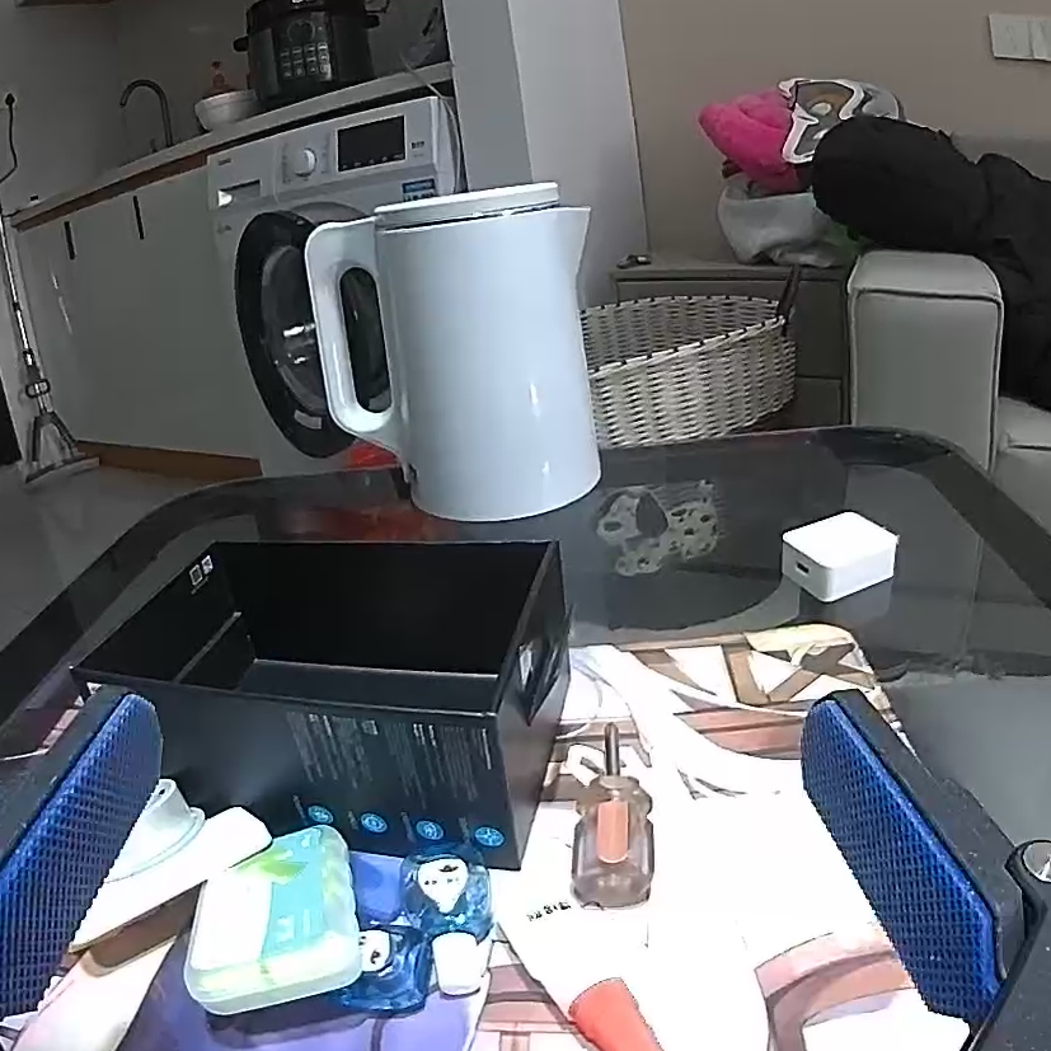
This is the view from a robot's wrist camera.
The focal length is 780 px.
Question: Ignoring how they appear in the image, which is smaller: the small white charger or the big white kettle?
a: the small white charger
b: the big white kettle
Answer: a

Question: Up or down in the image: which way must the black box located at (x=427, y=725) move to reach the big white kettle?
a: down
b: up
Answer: b

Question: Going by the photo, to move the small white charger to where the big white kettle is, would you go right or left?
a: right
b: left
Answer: b

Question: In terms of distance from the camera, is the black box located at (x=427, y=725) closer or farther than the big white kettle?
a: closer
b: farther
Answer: a

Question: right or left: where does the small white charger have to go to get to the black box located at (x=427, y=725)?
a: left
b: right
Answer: a

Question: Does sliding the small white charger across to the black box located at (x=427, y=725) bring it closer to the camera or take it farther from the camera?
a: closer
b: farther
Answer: a

